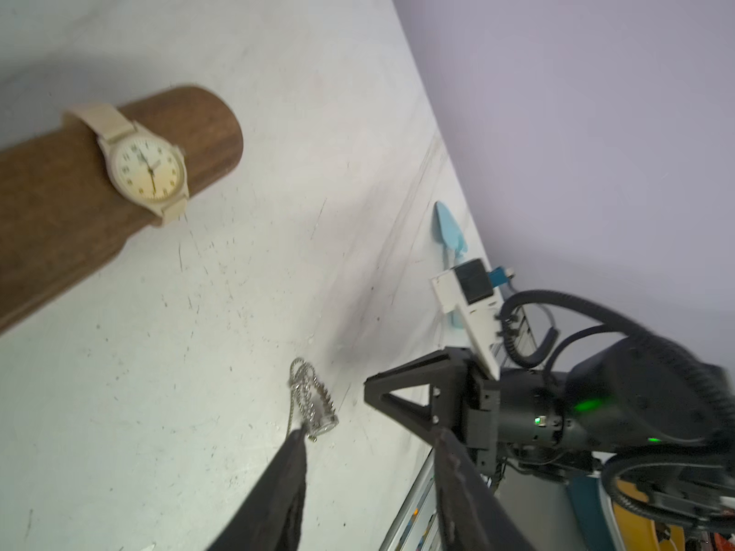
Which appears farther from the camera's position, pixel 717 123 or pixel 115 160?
pixel 717 123

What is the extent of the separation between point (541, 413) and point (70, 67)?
0.41 meters

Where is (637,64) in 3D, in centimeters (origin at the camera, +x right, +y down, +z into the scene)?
(39.1, -28.6, 43.4)

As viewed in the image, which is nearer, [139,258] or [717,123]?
[139,258]

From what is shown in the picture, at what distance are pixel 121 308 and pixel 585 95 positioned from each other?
25.39 inches

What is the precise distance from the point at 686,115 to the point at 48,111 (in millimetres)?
702

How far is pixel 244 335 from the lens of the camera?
25.9 cm

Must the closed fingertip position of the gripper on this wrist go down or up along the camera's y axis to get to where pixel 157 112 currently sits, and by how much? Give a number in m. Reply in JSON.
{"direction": "up", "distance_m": 0.129}

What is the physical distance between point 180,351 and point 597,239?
0.65m

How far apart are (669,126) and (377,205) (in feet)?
1.46

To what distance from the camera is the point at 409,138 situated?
490 millimetres

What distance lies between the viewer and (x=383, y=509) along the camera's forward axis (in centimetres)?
32.7

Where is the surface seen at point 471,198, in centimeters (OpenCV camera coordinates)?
(22.0, -15.3, 64.7)

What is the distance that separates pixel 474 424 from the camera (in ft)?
0.74

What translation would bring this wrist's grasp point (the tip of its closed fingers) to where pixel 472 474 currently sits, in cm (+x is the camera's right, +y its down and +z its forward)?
(2.3, -0.4, -2.0)

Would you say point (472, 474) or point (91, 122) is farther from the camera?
point (91, 122)

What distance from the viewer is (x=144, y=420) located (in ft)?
0.68

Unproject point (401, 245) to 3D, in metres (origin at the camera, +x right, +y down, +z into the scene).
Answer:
(0.047, -0.039, 0.427)

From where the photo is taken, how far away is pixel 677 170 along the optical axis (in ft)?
1.48

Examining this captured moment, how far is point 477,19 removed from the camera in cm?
52.3

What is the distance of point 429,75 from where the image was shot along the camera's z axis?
599 millimetres

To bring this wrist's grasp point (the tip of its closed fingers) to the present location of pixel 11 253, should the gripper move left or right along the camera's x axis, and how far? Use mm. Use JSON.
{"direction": "left", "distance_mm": 139}

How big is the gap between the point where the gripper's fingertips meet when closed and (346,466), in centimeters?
24.5

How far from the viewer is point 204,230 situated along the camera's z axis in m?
0.25

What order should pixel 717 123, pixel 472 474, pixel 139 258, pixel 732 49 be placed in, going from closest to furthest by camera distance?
1. pixel 472 474
2. pixel 139 258
3. pixel 732 49
4. pixel 717 123

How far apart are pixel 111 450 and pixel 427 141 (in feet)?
1.73

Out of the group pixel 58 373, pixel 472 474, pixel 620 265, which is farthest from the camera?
pixel 620 265
